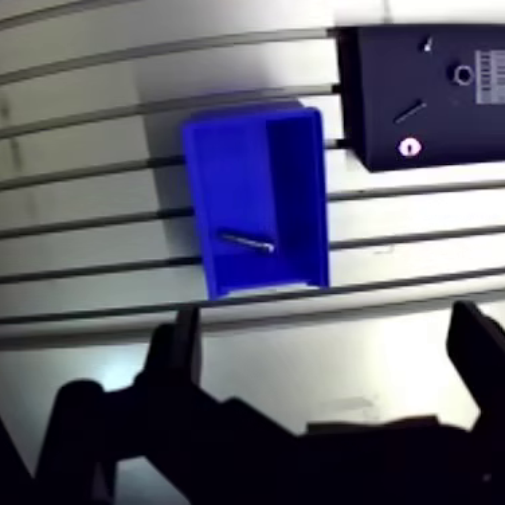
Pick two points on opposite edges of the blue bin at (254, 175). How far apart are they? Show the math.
True size ≈ 10.2 cm
Edge pixels: (193, 206), (326, 194)
Apparent size = √((326 - 193)² + (206 - 194)²) = 134 px
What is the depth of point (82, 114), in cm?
43.3
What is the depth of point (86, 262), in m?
0.492
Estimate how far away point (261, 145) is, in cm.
44.2
